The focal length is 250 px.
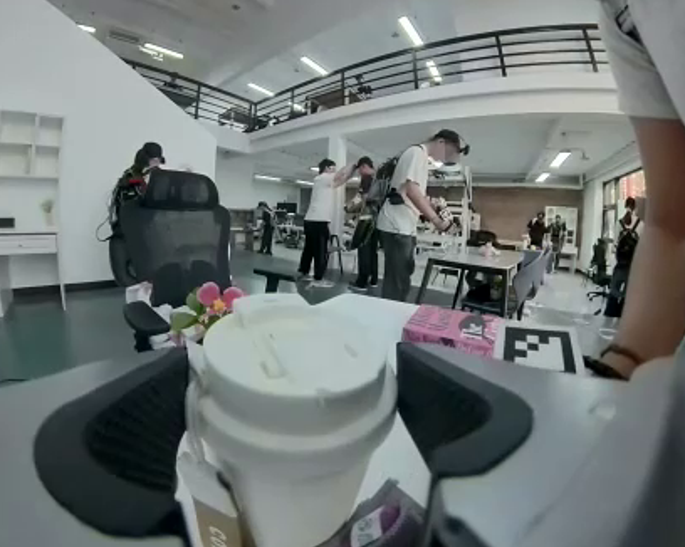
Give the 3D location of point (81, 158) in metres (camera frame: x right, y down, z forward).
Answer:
(-2.625, -1.075, 1.560)

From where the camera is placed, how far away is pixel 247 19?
12.888 ft

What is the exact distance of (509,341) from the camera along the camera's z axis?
1.485 feet

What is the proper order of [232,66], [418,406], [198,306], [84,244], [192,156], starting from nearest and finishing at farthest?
[418,406], [198,306], [84,244], [192,156], [232,66]

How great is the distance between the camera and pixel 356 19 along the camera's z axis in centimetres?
368.3

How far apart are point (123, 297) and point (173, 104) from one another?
2503 millimetres

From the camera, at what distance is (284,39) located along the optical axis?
4.265 metres

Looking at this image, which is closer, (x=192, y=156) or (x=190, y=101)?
(x=192, y=156)

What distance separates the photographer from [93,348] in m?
1.246

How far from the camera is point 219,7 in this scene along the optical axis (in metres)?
3.370

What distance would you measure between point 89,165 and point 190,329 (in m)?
2.983

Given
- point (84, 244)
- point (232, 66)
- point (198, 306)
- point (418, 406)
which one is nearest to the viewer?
point (418, 406)

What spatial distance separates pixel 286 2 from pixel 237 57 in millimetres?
2123

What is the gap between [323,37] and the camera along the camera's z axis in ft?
14.280

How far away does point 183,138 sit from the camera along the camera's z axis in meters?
2.589

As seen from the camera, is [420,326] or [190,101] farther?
[190,101]

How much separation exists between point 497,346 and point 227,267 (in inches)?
43.21

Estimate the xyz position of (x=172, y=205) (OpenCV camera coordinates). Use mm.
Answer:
(-716, -271, 890)

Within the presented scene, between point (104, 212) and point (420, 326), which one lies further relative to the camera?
point (104, 212)

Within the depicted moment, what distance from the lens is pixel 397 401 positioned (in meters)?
0.091

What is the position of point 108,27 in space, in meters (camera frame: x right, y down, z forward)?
(-5.570, -5.896, 2.671)

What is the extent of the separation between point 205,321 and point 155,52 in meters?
8.417

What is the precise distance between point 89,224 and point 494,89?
5.010 m
